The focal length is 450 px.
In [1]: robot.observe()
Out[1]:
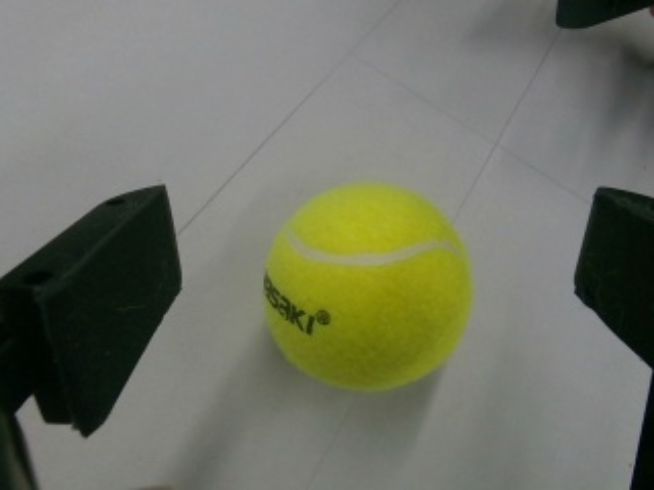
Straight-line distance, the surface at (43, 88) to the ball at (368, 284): 17.4cm.
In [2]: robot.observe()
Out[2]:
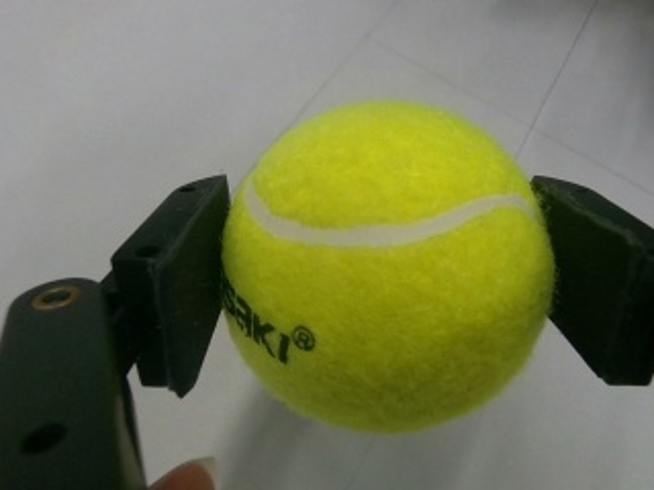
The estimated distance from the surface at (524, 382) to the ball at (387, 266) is 11.4cm.
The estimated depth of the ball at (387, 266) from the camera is 7.6cm.
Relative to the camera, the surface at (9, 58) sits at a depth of 19.5cm.
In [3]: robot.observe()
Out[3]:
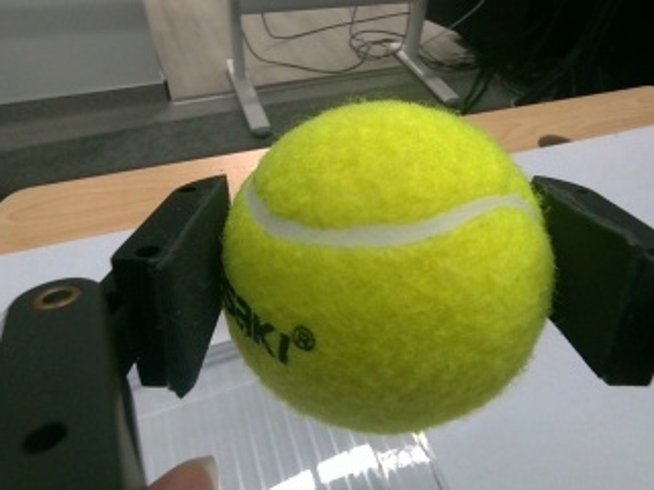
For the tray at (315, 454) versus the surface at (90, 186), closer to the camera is the tray at (315, 454).
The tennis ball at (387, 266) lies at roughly 7.5cm from the camera.
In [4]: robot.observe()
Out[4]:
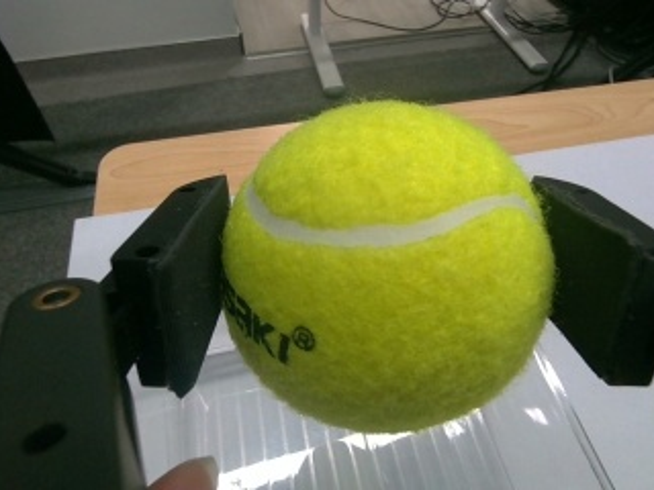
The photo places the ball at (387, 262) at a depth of 7.5cm.
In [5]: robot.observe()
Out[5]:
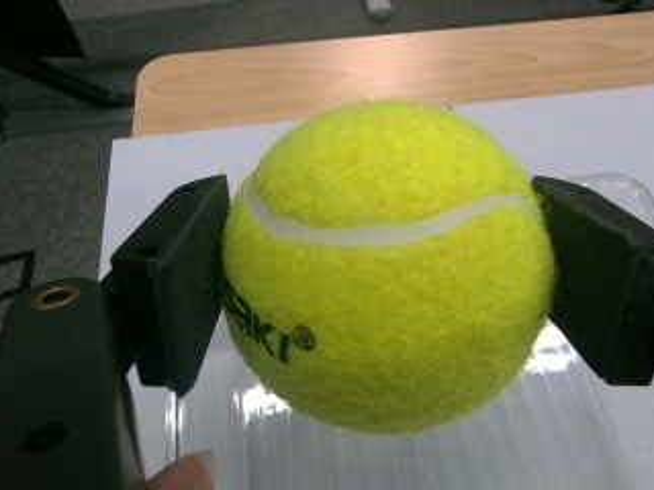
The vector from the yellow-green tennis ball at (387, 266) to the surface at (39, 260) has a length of 115.6cm.
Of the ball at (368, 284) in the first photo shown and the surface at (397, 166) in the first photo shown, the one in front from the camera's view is the ball at (368, 284) in the first photo shown.
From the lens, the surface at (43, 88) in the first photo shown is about 19.6cm away.
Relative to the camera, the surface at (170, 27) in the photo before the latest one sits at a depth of 161.5cm.
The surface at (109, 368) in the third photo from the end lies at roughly 6.2cm from the camera.
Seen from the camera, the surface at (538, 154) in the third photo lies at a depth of 43.6cm.
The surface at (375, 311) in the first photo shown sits 11.5cm from the camera.
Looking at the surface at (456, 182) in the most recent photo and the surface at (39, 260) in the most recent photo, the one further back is the surface at (39, 260) in the most recent photo.
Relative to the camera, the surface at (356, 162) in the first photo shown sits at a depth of 21.2cm.
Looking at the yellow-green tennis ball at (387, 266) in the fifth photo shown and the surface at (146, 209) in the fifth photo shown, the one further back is the surface at (146, 209) in the fifth photo shown.
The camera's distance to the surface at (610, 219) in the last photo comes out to 8.3cm.
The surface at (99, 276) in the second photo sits 16.0cm from the camera.
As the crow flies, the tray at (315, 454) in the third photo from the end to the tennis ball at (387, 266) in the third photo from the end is 19.3cm.
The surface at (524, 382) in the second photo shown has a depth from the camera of 15.9cm.
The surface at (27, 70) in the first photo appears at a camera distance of 19.9cm.
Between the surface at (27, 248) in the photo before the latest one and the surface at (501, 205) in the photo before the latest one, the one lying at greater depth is the surface at (27, 248) in the photo before the latest one.
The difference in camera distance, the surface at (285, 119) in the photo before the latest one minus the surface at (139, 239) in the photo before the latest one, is 142.0cm.
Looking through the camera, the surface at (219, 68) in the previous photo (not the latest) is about 167.4cm away.
